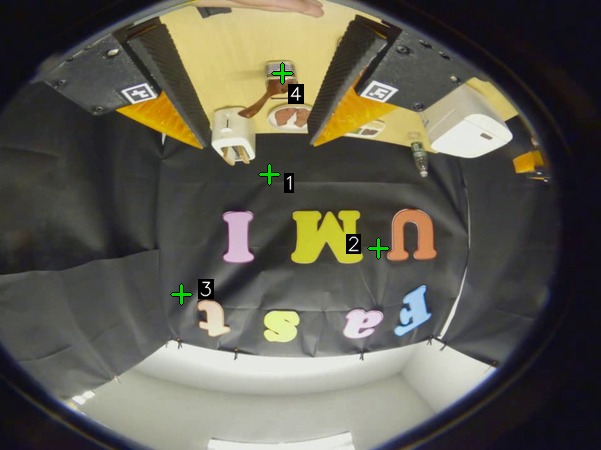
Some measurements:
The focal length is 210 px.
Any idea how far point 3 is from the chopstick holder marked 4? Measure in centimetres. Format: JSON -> {"answer_cm": 127.2}
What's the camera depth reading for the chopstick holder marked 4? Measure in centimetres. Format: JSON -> {"answer_cm": 34.3}
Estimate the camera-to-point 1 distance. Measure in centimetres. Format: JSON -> {"answer_cm": 101.9}
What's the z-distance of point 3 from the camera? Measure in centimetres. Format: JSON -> {"answer_cm": 97.7}
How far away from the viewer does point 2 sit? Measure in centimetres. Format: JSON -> {"answer_cm": 99.3}
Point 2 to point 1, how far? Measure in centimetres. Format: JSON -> {"answer_cm": 71.9}
